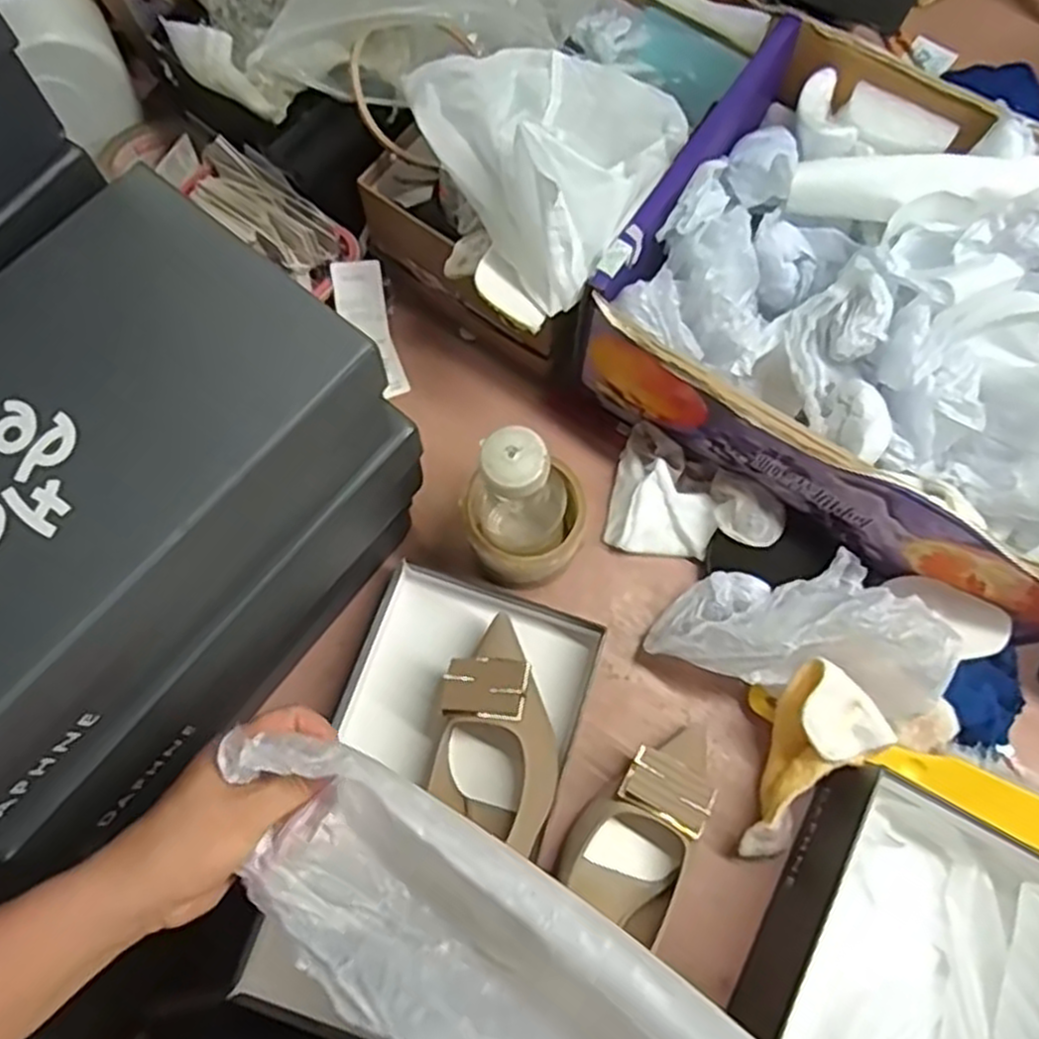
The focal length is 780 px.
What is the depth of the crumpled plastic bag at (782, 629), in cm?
53.8
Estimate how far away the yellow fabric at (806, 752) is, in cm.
53.1
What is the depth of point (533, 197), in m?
0.492
